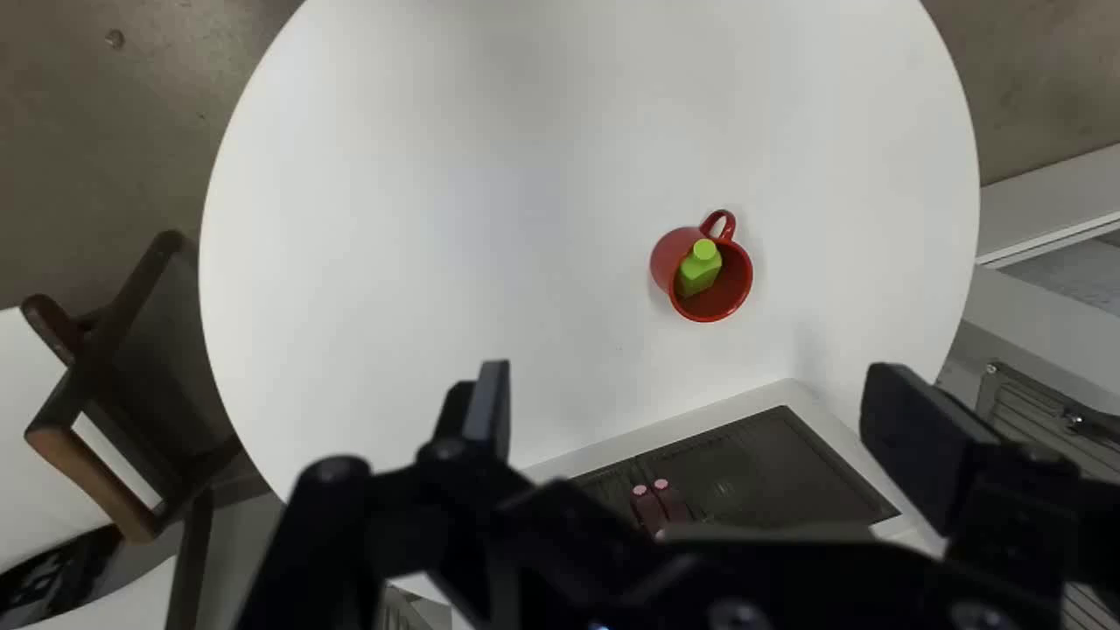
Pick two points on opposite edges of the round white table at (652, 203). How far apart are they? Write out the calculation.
Actual span ≈ 83.3 cm
Endpoints: (201, 259), (975, 164)
Span in pixels = √((975 - 201)² + (259 - 164)²) = 780 px
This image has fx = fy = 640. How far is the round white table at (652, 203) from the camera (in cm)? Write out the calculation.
Depth = focal length · actual span / span in pixels = 640 · 83.3 / 780 = 68.3 cm
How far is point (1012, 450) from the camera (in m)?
0.117
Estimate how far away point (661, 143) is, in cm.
65.8
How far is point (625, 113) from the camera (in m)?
0.640
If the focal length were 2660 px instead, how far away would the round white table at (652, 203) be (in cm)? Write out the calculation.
Depth = focal length · actual span / span in pixels = 2660 · 83.3 / 780 = 284.1 cm
